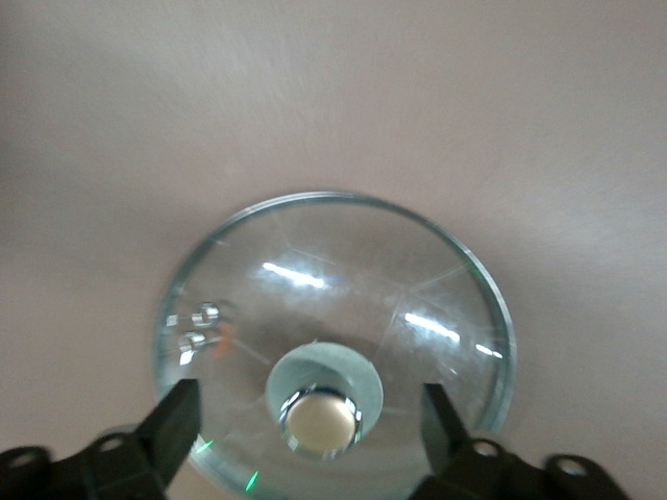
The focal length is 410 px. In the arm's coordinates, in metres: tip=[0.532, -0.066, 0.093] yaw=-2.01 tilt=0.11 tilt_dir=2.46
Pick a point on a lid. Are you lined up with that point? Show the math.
Lid: pixel (335, 281)
Spot straight below the gripper: (325, 318)
Gap right in the picture ~ 0.007 m
Gap up in the picture ~ 0.025 m
Picture right, in the arm's axes = (cos(yaw), sin(yaw)) = (cos(-2.01), sin(-2.01)) = (-0.425, -0.905)
Picture up, in the arm's axes = (-sin(yaw), cos(yaw)) = (0.905, -0.425)
Move = gap right * picture right + gap up * picture up = 0.007 * (-0.425, -0.905) + 0.025 * (0.905, -0.425) = (0.020, -0.017) m
Goal = tip + move = (0.532, -0.066) + (0.020, -0.017) = (0.552, -0.083) m
Length of the move = sqrt(0.020**2 + (-0.017)**2) = 0.026 m
Lined up (within 0.02 m)? 0.026 >= 0.02, so no
